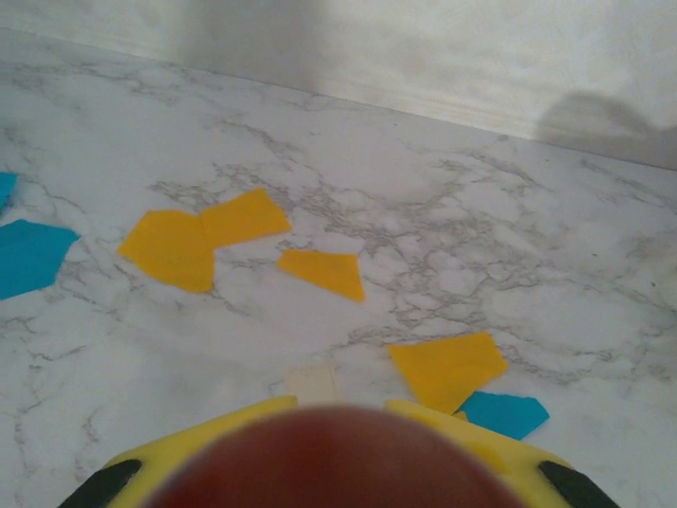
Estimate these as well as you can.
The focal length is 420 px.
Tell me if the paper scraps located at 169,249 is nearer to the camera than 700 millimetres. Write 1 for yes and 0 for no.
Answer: 1
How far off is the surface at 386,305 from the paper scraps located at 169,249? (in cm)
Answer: 16.1 centimetres
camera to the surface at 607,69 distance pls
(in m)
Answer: 0.363 metres
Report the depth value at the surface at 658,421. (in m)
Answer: 0.273 metres
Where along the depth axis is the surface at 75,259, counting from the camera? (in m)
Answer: 0.286 metres
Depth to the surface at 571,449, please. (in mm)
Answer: 255 millimetres
